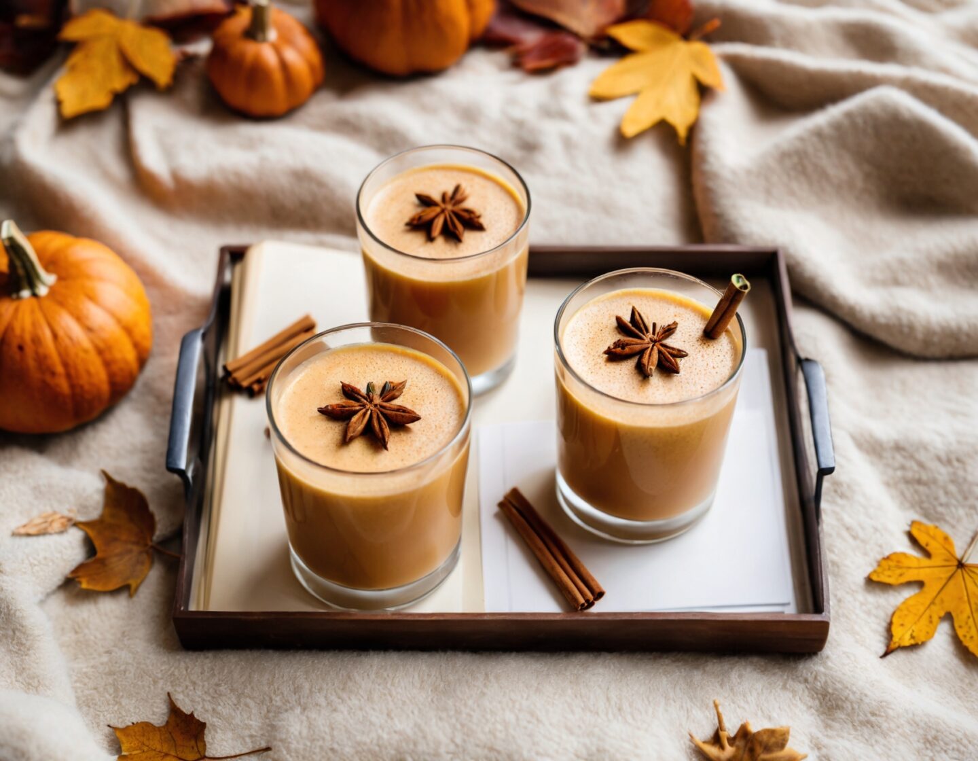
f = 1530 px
### need width of the glass rim @ (367, 473)
Answer in cm. Reply in plain English.
I'd say 7.6 cm.

### Am I right that the creamy orange drink @ (371, 463) is wider than 14 cm?
no

### I need the length of the star anise garnish @ (371, 411). Answer in cm. Reply in plain English.
That's around 3.8 cm.

### how wide the cinnamon stick bundle @ (551, 552) is? Answer in cm. Reply in plain English.
1.3 cm

### I'd like the real length of the wooden tray, please. Answer in cm. Reply in plain English.
Best guess, 26.1 cm.

